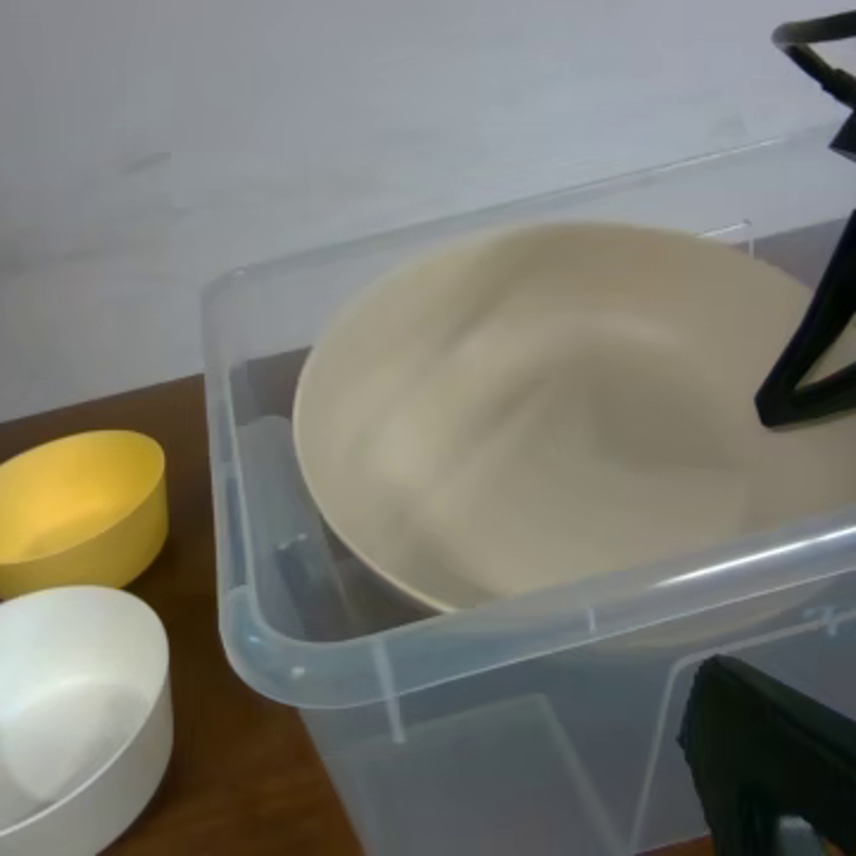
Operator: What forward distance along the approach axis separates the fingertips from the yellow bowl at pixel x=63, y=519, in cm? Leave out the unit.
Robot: 30.7
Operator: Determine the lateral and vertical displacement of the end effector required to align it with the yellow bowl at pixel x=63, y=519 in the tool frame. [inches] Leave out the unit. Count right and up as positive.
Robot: (-6.0, -6.7)
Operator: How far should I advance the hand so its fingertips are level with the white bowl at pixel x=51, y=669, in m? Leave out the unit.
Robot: 0.187
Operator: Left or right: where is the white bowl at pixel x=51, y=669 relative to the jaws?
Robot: left
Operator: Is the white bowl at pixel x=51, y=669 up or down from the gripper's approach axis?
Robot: down
